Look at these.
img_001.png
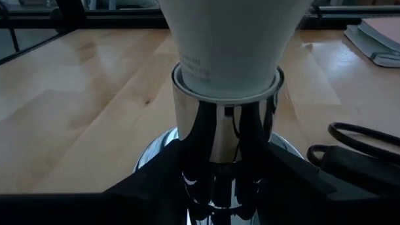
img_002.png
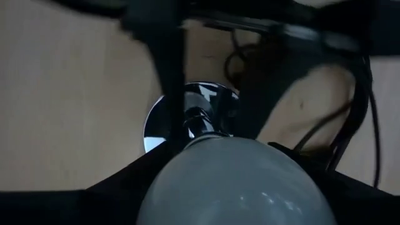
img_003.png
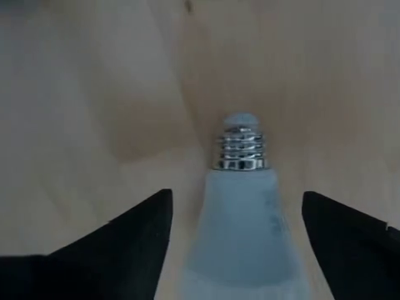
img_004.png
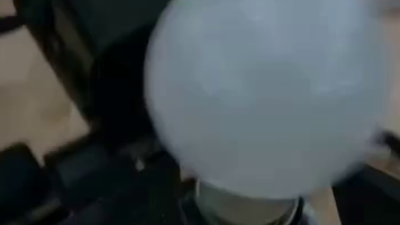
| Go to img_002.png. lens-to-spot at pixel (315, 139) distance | 209 millimetres |
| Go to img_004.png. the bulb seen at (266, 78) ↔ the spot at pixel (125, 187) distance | 39 millimetres |
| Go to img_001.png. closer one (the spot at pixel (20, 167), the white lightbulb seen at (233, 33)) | the white lightbulb seen at (233, 33) |
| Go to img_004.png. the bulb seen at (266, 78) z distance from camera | 73 millimetres |
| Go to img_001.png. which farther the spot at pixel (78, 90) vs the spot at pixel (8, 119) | the spot at pixel (78, 90) |
